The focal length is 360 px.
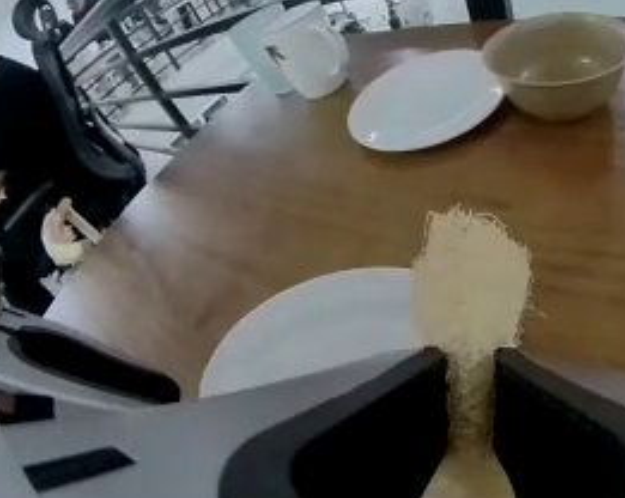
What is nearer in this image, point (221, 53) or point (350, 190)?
point (350, 190)

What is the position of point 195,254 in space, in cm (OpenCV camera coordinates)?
(-10.4, 0.7, 35.1)

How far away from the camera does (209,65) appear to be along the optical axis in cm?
367.6

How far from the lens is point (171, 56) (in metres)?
3.671

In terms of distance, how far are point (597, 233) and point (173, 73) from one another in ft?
14.066

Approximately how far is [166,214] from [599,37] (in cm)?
46.2

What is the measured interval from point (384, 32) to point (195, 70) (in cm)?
377.4

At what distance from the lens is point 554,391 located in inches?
2.65

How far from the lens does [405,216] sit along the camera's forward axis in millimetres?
242

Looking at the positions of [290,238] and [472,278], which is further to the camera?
[290,238]

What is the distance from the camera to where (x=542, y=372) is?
7.6 cm

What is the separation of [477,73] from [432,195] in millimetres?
142

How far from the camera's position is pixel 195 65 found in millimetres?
3693

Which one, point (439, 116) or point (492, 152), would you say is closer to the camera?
point (492, 152)

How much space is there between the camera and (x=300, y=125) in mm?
396

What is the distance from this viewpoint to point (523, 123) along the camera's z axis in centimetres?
22.9

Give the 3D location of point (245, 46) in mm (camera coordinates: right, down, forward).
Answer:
(-98, -241, 436)

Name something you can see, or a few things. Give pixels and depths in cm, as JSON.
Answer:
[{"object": "sponge", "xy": [470, 271], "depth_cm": 10.6}, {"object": "plate", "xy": [293, 331], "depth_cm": 22.8}]
